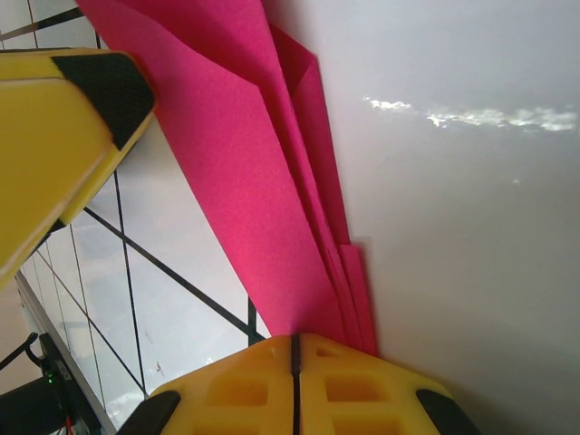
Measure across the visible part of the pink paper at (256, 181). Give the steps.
True size ≈ 8.4 cm
Endpoints: (168, 32), (350, 342)
Size in pixels = sqrt((350 - 168)^2 + (342 - 32)^2) = 359 px
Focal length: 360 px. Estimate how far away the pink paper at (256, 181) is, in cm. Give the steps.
Distance from the camera = focal length * true size / size in pixels = 360 * 8.4 / 359 = 8.4 cm
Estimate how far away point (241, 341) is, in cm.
11.8
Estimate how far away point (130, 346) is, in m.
0.213
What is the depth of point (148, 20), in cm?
8.7
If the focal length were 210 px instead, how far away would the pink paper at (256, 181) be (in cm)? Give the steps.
Distance from the camera = focal length * true size / size in pixels = 210 * 8.4 / 359 = 4.9 cm
